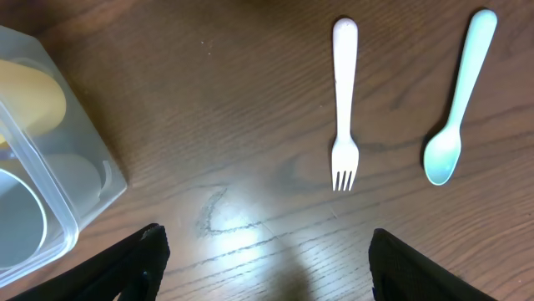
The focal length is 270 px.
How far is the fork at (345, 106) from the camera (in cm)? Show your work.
Actual span ≈ 15.9 cm
Edges: (345, 17), (345, 190)
Span in the image = 190 − 17 = 173 px
Distance from the camera = focal length × actual span ÷ span in the image = 270 × 15.9 ÷ 173 = 24.8 cm
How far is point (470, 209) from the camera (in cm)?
27.5
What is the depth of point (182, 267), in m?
0.288
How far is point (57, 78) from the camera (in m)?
0.245
